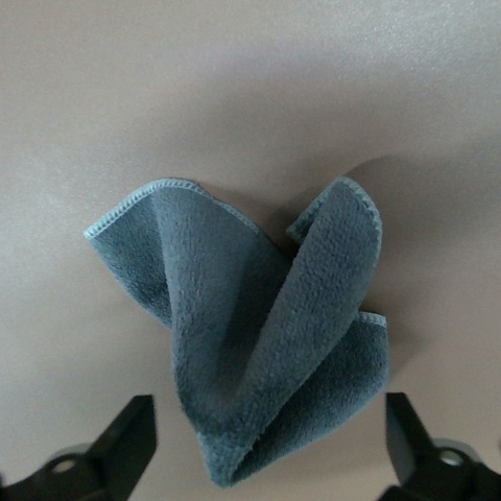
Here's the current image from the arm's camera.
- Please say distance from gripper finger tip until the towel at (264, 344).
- Around 2.4 cm
